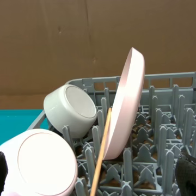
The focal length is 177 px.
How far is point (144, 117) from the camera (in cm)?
40.6
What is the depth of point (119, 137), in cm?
21.2
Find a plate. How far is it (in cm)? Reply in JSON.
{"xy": [127, 103], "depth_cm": 20.2}
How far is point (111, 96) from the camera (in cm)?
48.8
